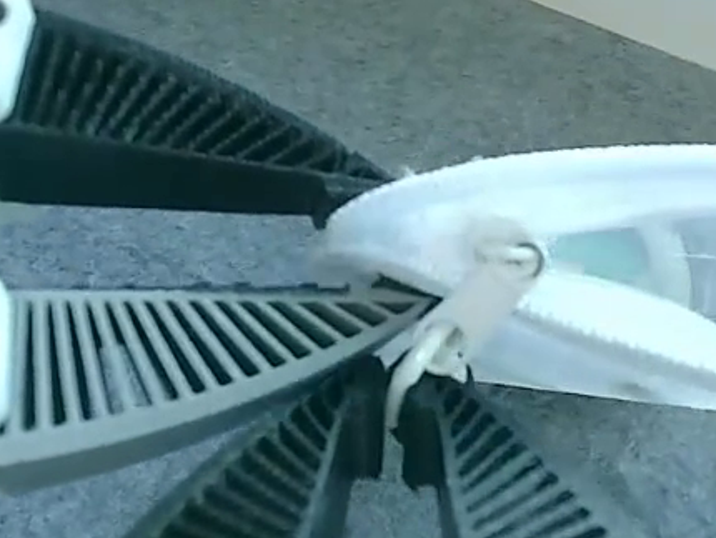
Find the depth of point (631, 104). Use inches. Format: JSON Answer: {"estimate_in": 17.6}
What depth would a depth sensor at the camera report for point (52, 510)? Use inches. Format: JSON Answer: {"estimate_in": 10.8}
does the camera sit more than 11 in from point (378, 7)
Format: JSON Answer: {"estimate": true}
